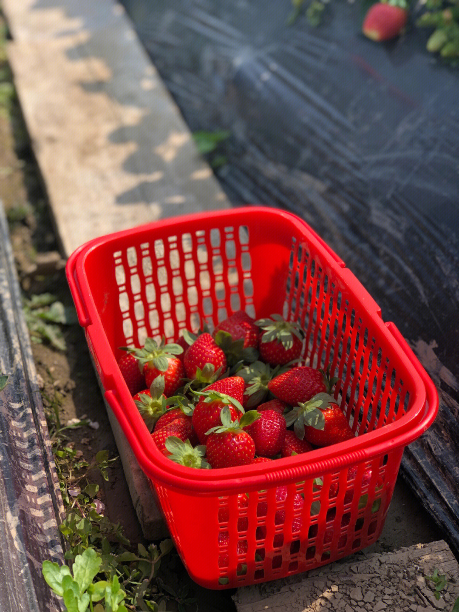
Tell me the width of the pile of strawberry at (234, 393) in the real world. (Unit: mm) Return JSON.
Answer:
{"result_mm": 157}
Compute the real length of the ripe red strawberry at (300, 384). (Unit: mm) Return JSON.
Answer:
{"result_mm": 50}
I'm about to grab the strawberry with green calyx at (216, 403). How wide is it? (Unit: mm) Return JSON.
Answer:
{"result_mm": 38}
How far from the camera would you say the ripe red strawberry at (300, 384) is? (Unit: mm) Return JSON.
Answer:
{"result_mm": 666}
